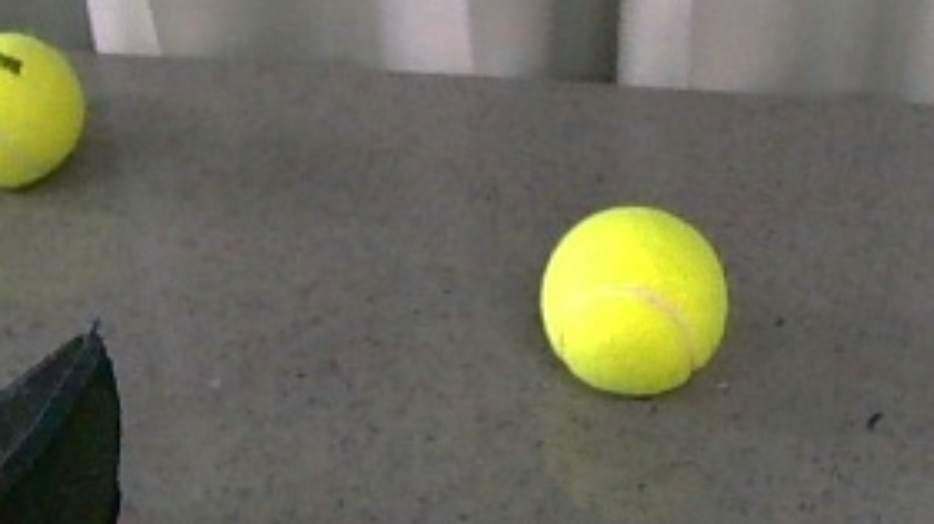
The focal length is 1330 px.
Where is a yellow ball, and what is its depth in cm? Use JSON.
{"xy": [632, 285], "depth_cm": 45.8}
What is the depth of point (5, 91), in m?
0.573
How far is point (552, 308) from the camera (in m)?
0.477
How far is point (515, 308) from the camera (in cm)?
53.4
